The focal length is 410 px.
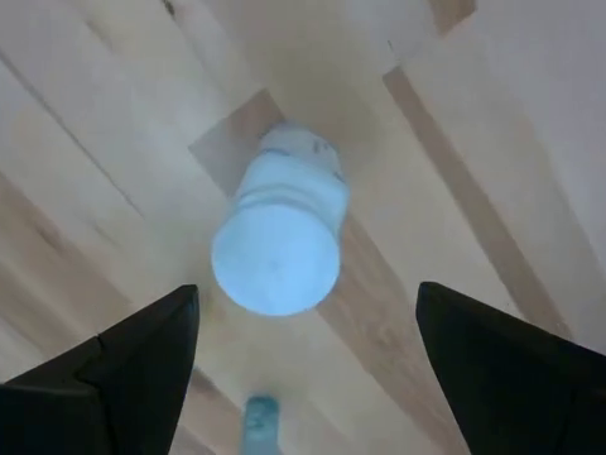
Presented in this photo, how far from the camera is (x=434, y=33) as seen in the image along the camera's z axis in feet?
0.567

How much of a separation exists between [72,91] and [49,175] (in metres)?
0.046

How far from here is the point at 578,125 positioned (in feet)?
0.621

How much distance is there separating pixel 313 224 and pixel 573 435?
74 millimetres

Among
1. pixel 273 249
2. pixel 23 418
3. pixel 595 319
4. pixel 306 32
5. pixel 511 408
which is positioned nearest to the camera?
pixel 23 418

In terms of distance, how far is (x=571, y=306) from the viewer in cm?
23.0

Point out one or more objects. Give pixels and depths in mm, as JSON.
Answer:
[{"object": "cap", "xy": [275, 258], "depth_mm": 122}]

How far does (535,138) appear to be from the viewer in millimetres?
192

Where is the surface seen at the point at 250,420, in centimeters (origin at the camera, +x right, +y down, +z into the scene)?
(-3.3, 11.9, 24.8)

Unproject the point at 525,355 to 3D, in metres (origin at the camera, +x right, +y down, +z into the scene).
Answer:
(0.036, 0.021, 0.069)

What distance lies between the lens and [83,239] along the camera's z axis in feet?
0.698

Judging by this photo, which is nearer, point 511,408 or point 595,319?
point 511,408

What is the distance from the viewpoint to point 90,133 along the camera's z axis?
0.620 ft

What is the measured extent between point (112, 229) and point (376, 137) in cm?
14.3

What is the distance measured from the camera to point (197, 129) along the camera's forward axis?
7.44 inches

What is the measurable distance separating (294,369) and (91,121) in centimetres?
17.9

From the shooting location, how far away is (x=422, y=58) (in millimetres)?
177

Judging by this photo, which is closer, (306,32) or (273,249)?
(273,249)
